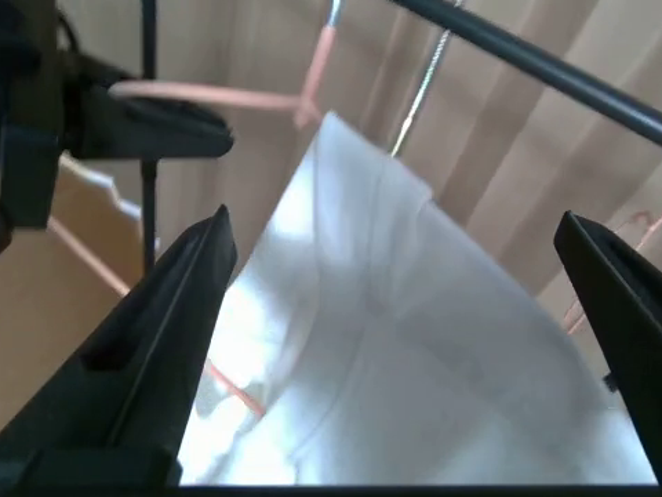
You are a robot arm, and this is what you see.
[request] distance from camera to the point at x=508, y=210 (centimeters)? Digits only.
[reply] 72.5
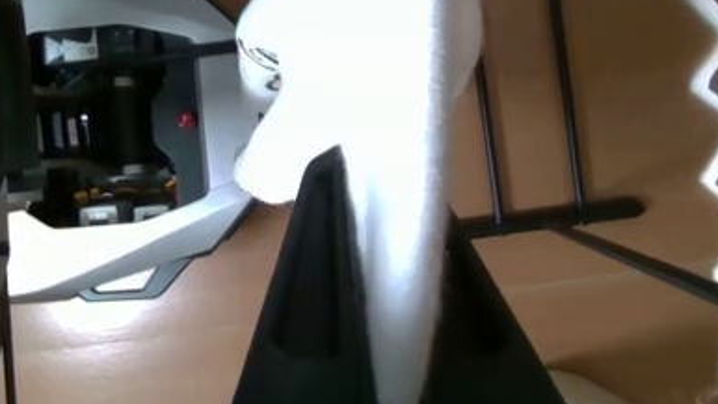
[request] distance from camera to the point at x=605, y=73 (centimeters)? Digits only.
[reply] 116.0
